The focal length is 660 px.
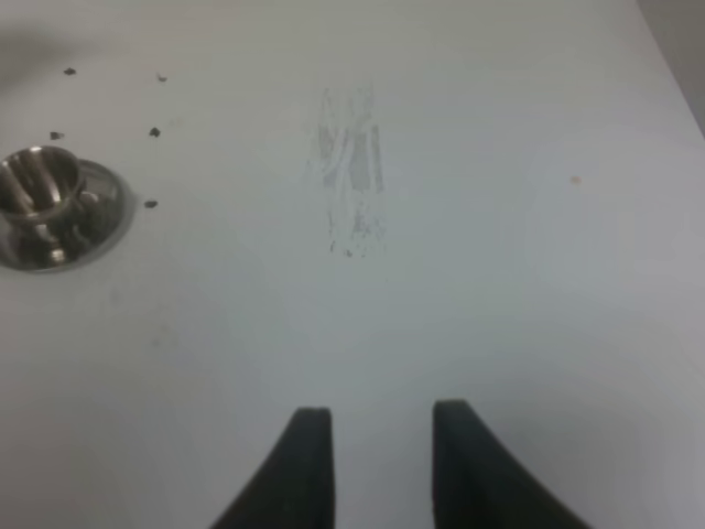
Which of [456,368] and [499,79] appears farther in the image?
[499,79]

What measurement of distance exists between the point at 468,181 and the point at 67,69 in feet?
1.107

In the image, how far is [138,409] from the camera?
1.208 ft

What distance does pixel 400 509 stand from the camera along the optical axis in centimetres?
33.6

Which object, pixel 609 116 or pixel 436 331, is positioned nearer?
pixel 436 331

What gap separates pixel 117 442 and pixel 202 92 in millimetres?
462

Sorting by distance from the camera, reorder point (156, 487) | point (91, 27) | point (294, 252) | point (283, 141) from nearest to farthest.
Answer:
1. point (156, 487)
2. point (294, 252)
3. point (283, 141)
4. point (91, 27)

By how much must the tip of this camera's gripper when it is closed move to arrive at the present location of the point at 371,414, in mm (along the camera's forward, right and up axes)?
(246, 7, -49)

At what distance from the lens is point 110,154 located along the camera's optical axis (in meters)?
0.487

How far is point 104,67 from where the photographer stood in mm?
546

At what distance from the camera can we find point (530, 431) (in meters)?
0.359

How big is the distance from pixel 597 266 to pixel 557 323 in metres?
0.053

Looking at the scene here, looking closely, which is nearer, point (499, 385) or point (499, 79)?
point (499, 385)

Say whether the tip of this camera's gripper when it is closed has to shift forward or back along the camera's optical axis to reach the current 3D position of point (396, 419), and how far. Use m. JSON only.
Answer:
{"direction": "forward", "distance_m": 0.244}

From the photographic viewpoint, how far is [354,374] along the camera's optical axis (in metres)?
0.381

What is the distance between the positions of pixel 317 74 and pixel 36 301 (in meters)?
0.273

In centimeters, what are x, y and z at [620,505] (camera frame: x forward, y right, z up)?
(33.4, 13.5, -11.8)

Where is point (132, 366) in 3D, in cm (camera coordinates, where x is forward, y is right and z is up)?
(38.5, -12.5, -5.6)

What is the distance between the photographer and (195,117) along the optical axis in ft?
1.674

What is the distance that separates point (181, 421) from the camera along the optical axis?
0.365m

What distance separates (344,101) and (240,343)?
223 mm

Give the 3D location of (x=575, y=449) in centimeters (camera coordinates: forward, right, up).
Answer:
(35.4, 11.9, -9.5)

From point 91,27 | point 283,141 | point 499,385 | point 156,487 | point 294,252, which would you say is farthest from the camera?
point 91,27

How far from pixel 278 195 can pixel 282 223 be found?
25 millimetres

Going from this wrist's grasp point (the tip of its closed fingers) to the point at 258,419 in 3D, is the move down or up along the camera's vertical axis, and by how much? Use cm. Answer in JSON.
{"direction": "down", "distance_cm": 5.2}

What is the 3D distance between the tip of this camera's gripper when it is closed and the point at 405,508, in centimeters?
23.6

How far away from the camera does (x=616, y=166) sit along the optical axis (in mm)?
472
